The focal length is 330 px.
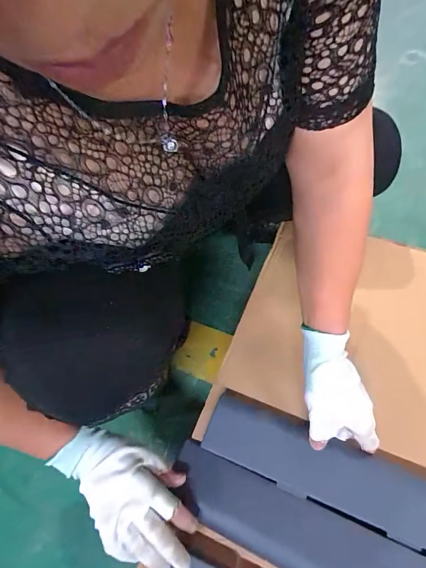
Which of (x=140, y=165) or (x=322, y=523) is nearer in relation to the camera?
(x=140, y=165)

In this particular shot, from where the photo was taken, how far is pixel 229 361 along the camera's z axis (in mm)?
463

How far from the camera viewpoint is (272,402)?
1.405 ft

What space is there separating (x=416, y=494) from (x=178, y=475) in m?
0.275

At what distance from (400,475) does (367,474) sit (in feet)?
0.125

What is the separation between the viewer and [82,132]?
19.2cm

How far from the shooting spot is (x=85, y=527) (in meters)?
0.496

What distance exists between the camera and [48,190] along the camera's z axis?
0.187 metres

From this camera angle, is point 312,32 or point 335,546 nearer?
point 312,32

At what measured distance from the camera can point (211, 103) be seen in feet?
0.649

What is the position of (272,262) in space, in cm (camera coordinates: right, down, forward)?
(10.0, -3.3, 54.5)

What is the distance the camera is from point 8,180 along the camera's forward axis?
173 millimetres

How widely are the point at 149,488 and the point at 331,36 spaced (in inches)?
16.62

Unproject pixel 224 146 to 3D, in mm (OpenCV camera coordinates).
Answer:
(9, -93, 231)

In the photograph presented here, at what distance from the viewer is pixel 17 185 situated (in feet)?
0.579

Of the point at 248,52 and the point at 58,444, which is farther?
the point at 58,444

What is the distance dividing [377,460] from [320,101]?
39.5 centimetres

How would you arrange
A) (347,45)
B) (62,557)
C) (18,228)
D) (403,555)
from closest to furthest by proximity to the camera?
(18,228)
(347,45)
(403,555)
(62,557)

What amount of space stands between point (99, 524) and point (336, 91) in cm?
46.3

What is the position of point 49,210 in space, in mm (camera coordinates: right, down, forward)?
(-92, -41, 190)

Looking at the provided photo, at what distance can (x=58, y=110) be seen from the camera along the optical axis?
0.179 metres

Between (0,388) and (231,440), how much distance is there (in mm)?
279

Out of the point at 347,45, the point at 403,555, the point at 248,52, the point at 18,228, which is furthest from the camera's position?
the point at 403,555
